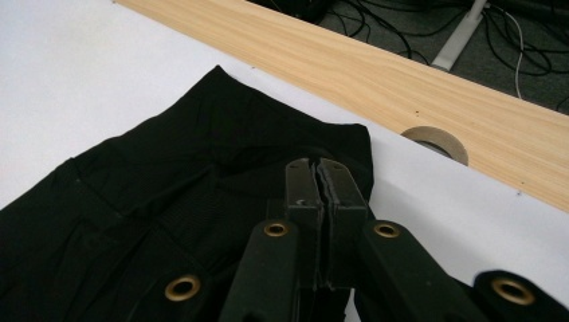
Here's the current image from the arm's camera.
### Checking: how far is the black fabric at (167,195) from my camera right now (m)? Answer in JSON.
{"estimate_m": 0.169}

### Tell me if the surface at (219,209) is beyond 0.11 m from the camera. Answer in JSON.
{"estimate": true}

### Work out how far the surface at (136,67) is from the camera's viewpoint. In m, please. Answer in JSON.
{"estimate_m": 0.254}

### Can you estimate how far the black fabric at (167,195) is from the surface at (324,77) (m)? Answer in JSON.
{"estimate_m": 0.165}

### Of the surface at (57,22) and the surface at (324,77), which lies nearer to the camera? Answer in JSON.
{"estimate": "surface at (324,77)"}

